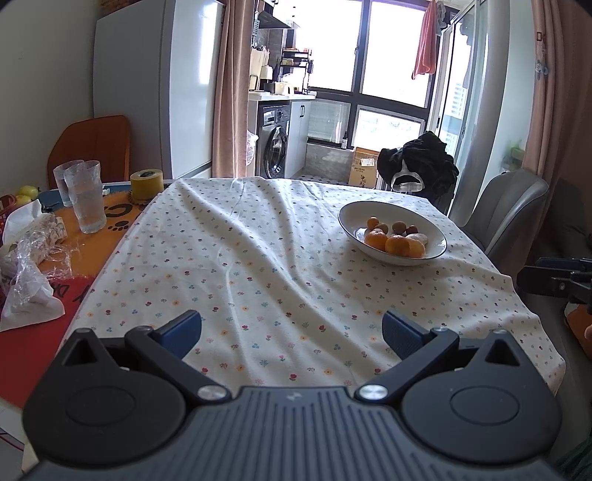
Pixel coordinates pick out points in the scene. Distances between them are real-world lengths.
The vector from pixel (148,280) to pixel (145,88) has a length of 0.97 meters.
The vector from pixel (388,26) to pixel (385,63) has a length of 0.45 meters.
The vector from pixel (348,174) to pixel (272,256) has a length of 2.78 meters.
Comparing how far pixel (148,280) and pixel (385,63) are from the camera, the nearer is pixel (148,280).
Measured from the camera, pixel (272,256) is 0.41 meters away.
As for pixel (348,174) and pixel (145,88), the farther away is pixel (348,174).
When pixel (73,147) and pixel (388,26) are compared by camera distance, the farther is pixel (388,26).
